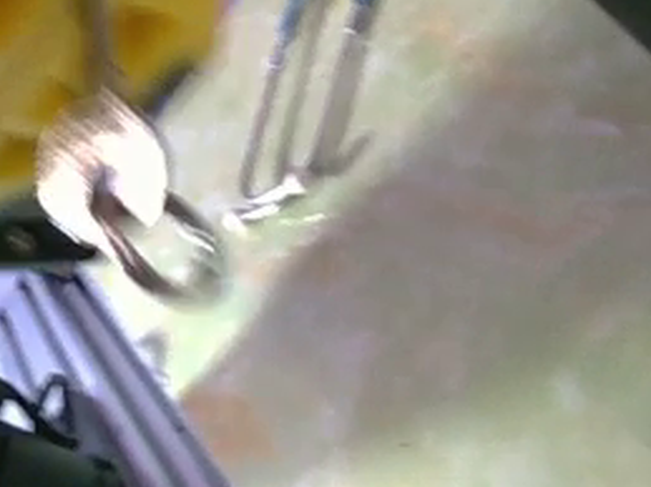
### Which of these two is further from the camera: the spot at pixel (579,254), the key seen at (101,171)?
The spot at pixel (579,254)

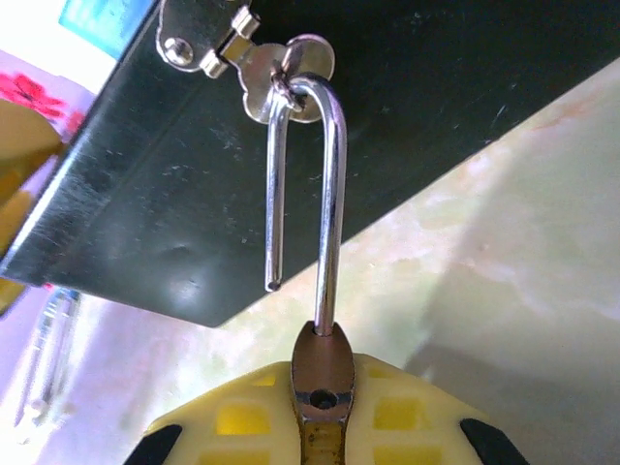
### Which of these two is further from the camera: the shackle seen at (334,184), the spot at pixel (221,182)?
The spot at pixel (221,182)

